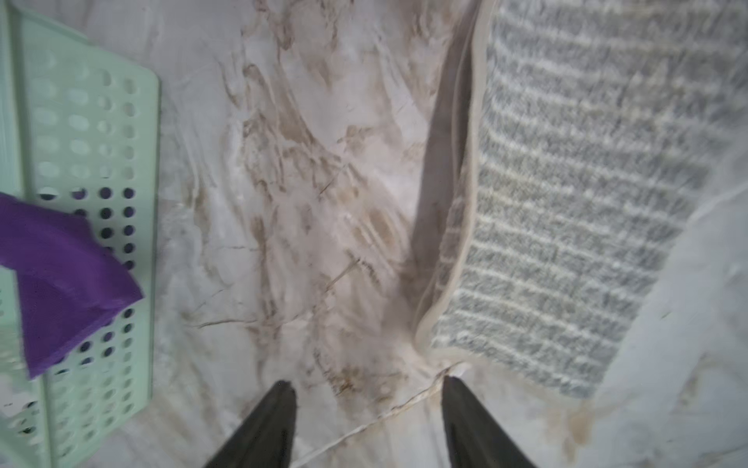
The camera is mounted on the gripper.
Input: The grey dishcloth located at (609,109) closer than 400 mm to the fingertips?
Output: yes
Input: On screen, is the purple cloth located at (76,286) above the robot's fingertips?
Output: yes
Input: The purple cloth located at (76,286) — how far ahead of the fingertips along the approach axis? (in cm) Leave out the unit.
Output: 7.2
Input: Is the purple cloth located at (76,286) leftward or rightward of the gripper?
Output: left
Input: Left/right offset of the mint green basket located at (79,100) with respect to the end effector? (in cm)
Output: left 17.8
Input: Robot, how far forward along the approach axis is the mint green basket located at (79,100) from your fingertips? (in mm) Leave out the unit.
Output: 117
